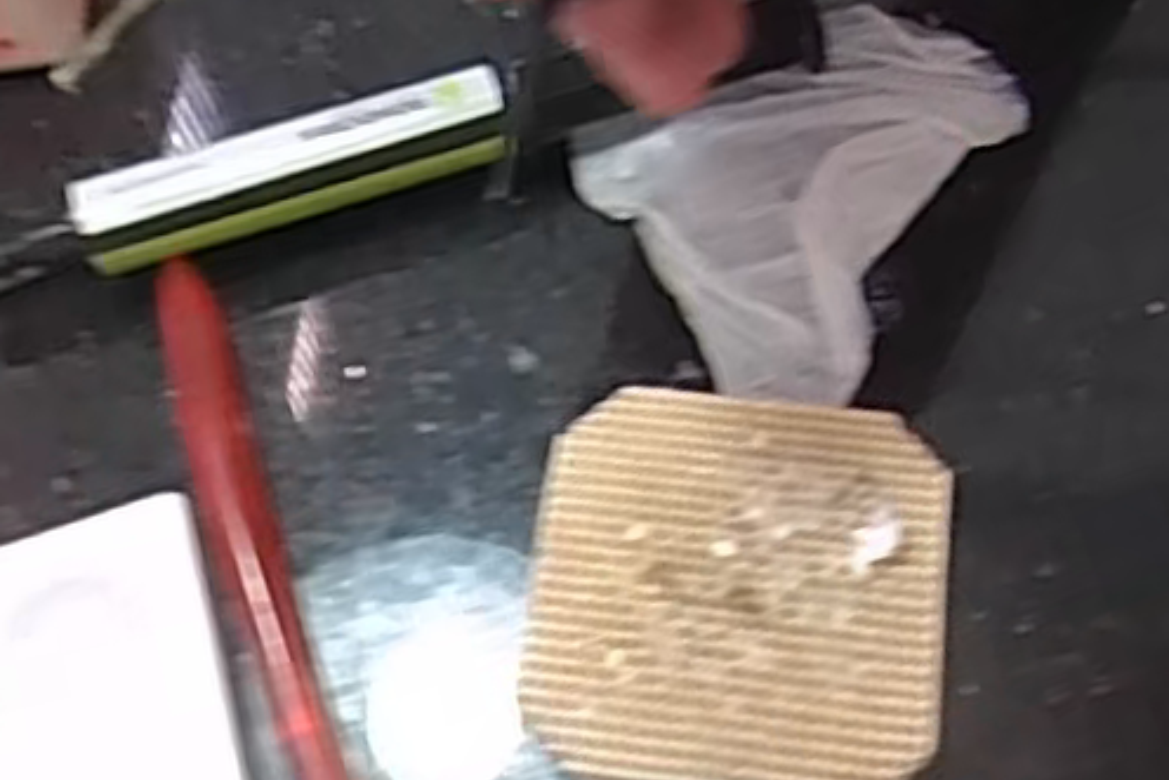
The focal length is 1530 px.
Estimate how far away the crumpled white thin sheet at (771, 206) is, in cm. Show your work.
Opposite edges: (942, 29), (714, 390)
True span ≈ 8.2 cm
Apparent span = sqrt((942 - 714)^2 + (390 - 29)^2) = 427 px
Distance = focal length * true span / apparent span = 1530 * 8.2 / 427 = 29.4 cm
